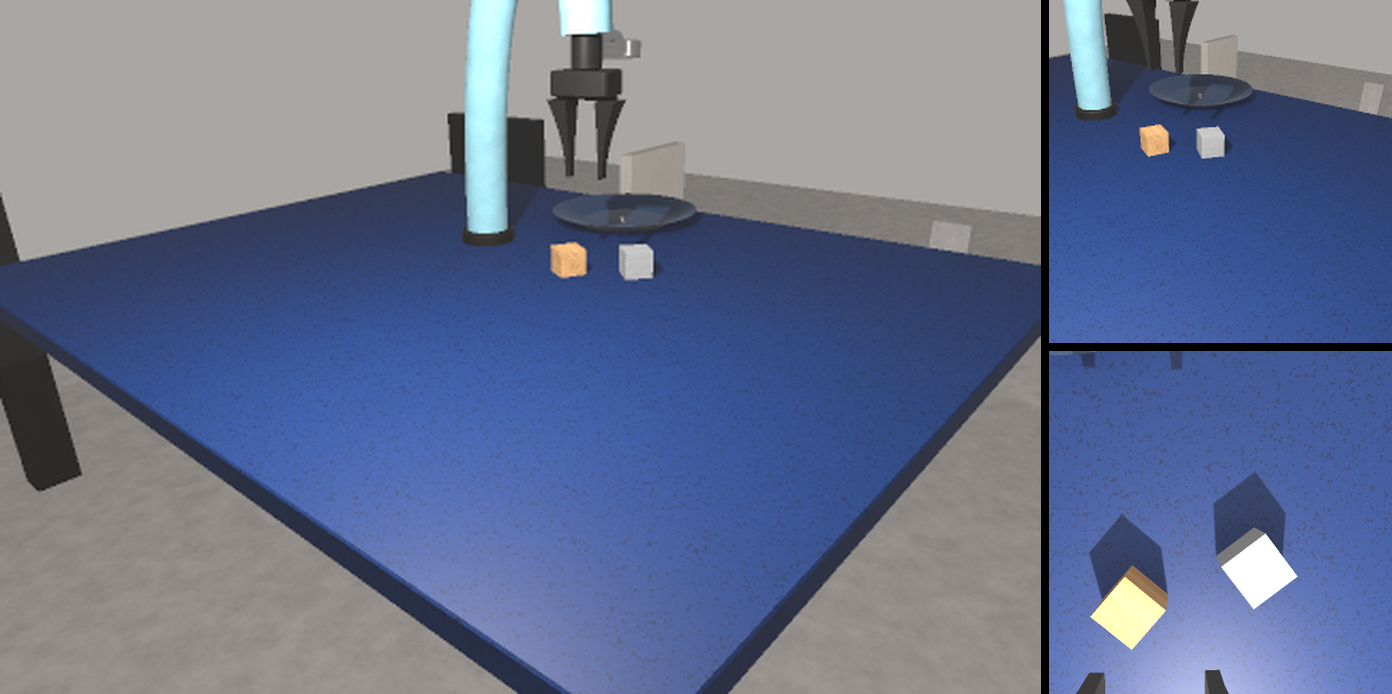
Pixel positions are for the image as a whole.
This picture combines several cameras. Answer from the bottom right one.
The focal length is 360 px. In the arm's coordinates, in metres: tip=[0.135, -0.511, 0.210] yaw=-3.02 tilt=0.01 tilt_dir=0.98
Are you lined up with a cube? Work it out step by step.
Cube: pixel (1131, 607)
Spot straight below the gripper: (1167, 591)
Error right in the image ≈ -0.024 m
Error up in the image ≈ -0.001 m
Image right, in the arm's axes = (cos(yaw), sin(yaw)) = (cos(-3.02), sin(-3.02)) = (-0.993, -0.121)
Image up, in the arm's axes = (-sin(yaw), cos(yaw)) = (0.121, -0.993)
Move = error right * image right + error up * image up = -0.024 * (-0.993, -0.121) + (-0.001) * (0.121, -0.993) = (0.024, 0.004) m
New position = tip + move = (0.135, -0.511) + (0.024, 0.004) = (0.159, -0.507) m
Length of the move = sqrt(0.024^2 + 0.004^2) = 0.024 m
Lined up (within 0.02 m)? 0.024 >= 0.02, so no
